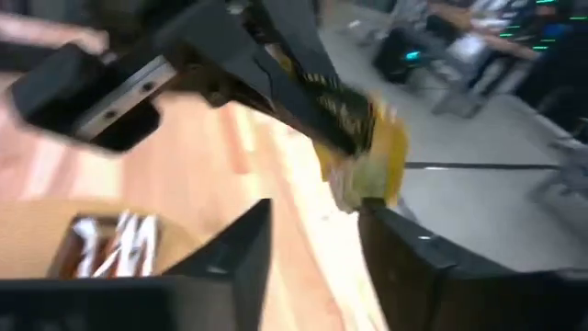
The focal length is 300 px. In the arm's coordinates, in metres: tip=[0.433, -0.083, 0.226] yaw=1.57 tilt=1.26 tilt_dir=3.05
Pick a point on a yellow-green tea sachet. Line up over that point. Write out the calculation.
Yellow-green tea sachet: pixel (367, 151)
Spot straight below the gripper: below the picture
Gap right in the picture: about 0.010 m
Gap up in the picture: about 0.011 m
Picture right, in the arm's axes = (cos(yaw), sin(yaw)) = (cos(1.57), sin(1.57)) = (0.001, 1.000)
Picture up, in the arm's axes = (-sin(yaw), cos(yaw)) = (-1.000, 0.001)
Move = gap right * picture right + gap up * picture up = 0.010 * (0.001, 1.000) + 0.011 * (-1.000, 0.001) = (-0.011, 0.010) m
Goal = tip + move = (0.433, -0.083) + (-0.011, 0.010) = (0.422, -0.073) m
Length of the move = sqrt((-0.011)^2 + 0.010^2) = 0.015 m
Lined up to begin with (within 0.02 m)? 0.015 < 0.02, so yes
